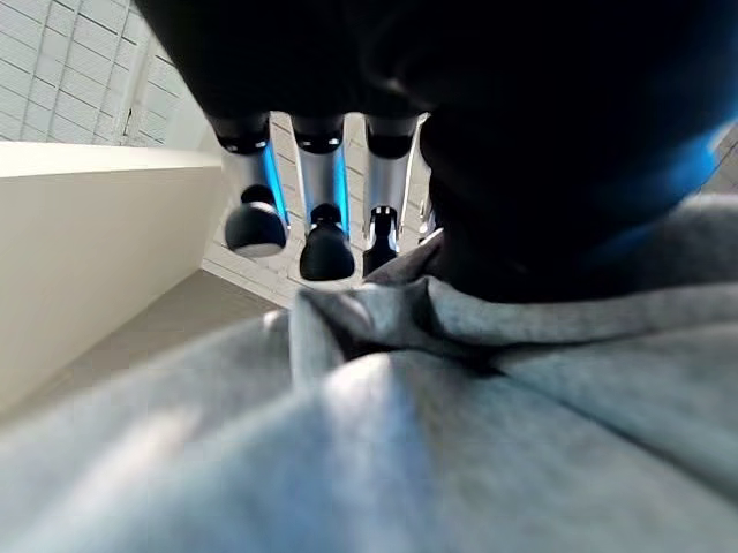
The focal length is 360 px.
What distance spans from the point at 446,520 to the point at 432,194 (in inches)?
2.52

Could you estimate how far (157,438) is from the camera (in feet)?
0.27

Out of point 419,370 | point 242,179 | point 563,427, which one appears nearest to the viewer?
point 563,427

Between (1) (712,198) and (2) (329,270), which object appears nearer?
(1) (712,198)

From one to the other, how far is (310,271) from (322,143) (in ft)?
0.16

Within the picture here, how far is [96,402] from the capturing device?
93 mm

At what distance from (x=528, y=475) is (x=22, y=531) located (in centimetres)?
9.1

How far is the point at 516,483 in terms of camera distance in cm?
5.1

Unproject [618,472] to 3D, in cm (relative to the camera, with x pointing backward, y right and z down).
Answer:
(-4.6, 3.1, 2.2)

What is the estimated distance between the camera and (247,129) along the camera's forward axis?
112 millimetres

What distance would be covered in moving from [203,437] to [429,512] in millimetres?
55

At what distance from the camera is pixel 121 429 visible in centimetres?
8.6

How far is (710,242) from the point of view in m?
0.06

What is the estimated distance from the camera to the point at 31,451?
8.0 cm

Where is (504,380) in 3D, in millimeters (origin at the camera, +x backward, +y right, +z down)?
(-71, 26, 17)

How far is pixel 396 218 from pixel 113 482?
0.12 metres

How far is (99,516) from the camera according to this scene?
0.07 meters

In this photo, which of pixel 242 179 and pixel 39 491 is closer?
pixel 39 491

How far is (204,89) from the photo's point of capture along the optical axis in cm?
8.4

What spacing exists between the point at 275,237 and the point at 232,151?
3.1cm

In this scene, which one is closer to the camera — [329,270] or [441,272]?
[441,272]

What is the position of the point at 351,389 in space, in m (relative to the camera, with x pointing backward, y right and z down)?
(-0.087, -0.006, 0.022)

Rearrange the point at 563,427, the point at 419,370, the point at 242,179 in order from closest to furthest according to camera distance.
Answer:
the point at 563,427 < the point at 419,370 < the point at 242,179
